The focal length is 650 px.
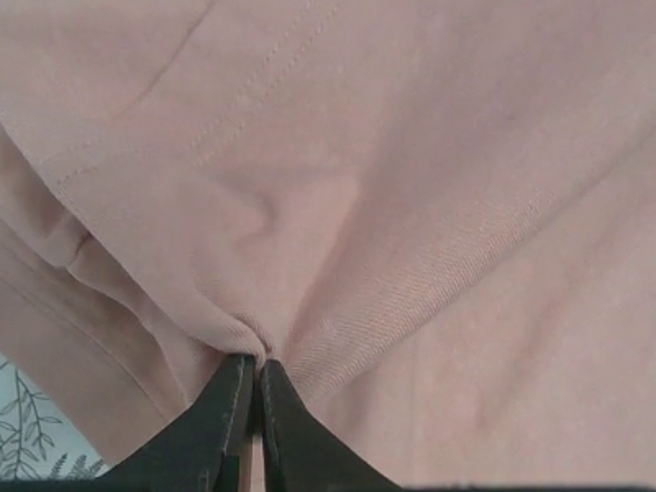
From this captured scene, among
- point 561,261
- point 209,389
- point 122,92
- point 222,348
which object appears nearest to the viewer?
point 209,389

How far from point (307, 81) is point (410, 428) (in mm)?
112

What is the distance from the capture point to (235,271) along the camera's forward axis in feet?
0.516

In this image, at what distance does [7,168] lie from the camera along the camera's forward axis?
163 millimetres

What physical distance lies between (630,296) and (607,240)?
0.021 meters

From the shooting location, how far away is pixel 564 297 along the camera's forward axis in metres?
0.214

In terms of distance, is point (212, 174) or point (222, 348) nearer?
point (222, 348)

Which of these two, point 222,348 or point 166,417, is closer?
point 222,348

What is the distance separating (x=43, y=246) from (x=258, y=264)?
6.0cm

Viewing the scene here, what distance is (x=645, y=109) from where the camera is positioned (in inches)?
7.89

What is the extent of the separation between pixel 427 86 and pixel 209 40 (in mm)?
64

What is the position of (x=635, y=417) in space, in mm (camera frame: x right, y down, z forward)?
(103, 58, 223)

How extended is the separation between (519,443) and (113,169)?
155 mm

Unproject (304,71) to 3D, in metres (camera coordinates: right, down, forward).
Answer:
(-0.007, -0.049, 0.187)

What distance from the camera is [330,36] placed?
0.616ft

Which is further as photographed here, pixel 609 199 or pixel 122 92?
pixel 609 199

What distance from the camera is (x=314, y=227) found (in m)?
0.175

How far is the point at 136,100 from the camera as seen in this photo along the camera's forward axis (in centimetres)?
17.7

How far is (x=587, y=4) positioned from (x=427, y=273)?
0.101 meters

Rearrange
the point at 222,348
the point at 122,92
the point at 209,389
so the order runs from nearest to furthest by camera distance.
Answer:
1. the point at 209,389
2. the point at 222,348
3. the point at 122,92

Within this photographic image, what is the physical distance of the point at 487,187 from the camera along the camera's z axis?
17.8 centimetres

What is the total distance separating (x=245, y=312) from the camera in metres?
0.151

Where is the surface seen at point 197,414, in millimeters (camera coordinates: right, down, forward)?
(-21, 27, 102)
